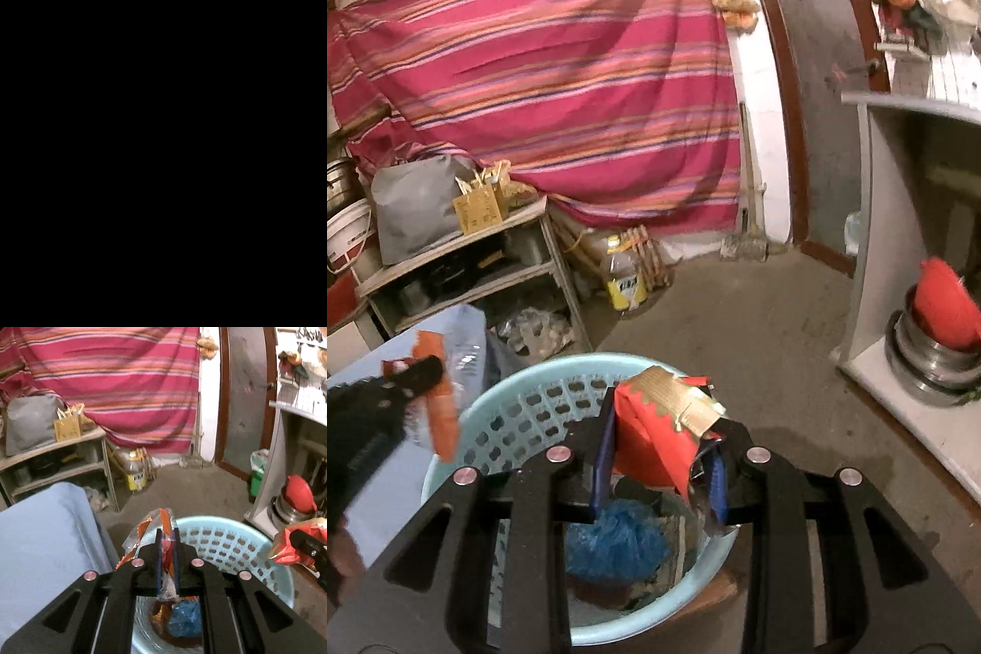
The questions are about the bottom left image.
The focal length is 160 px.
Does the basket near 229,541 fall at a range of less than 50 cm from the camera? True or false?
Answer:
True.
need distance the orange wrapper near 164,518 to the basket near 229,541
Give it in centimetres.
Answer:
Approximately 19.7 cm.
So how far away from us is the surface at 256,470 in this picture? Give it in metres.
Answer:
Approximately 0.811 m.
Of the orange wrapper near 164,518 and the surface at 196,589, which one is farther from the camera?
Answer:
The orange wrapper near 164,518.
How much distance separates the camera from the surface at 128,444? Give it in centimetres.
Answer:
Approximately 127.1 cm.
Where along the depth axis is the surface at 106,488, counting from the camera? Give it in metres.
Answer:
Approximately 1.123 m.
